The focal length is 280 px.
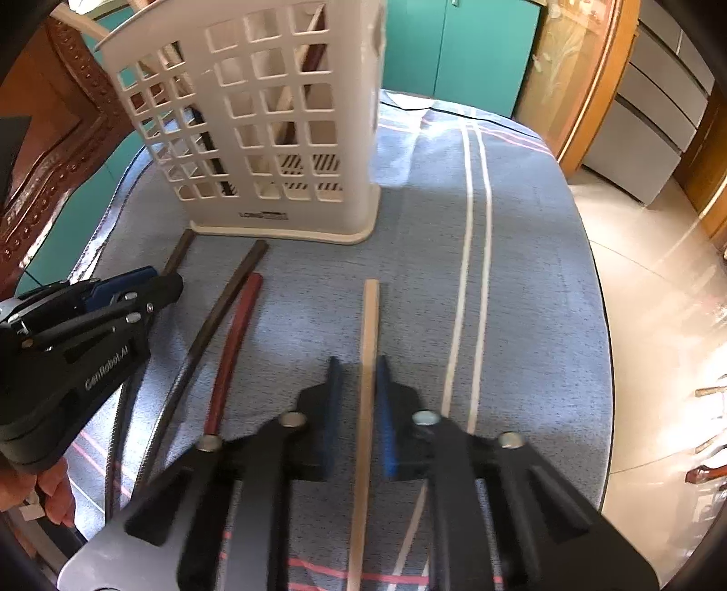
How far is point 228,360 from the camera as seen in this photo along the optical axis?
12.6cm

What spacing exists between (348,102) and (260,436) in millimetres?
120

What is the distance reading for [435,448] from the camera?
0.066 m

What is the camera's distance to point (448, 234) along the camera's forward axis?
163 millimetres

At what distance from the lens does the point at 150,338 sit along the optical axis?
0.135 m

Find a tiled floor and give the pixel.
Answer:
[659, 282]

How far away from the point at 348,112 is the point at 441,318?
10.6 centimetres

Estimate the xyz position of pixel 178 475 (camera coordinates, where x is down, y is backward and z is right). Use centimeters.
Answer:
(4.8, -5.1, -4.8)

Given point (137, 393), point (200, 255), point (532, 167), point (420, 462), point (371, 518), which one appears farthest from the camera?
point (532, 167)

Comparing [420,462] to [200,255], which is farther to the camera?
[200,255]

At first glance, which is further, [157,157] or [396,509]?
[157,157]

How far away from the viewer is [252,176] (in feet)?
0.424

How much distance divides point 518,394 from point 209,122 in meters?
0.196

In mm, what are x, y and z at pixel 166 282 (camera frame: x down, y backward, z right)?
(-7, -132, -110)

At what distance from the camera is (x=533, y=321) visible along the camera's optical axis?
0.131 metres

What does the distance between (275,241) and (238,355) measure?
74 mm

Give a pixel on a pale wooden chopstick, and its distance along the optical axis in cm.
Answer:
(369, 328), 13.6 cm

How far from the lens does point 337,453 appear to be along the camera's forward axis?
108 mm

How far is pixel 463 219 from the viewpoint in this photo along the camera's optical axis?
0.166m
